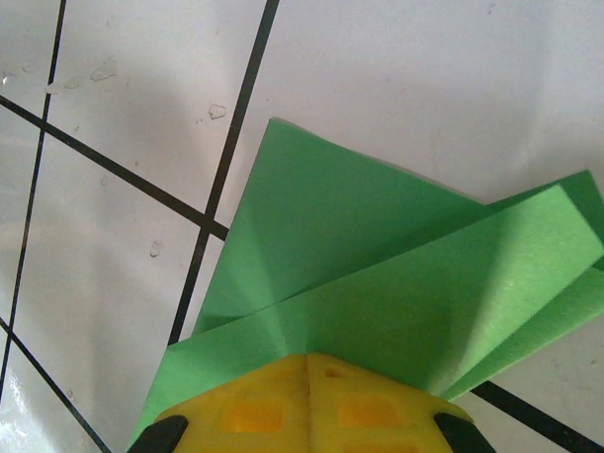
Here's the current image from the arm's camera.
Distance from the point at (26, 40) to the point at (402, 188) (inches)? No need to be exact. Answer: Approx. 7 inches.
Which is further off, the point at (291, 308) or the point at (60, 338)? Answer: The point at (60, 338).
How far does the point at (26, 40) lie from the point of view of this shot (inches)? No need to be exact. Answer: Approx. 6 inches.
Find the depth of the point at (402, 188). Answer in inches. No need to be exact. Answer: Approx. 3 inches.
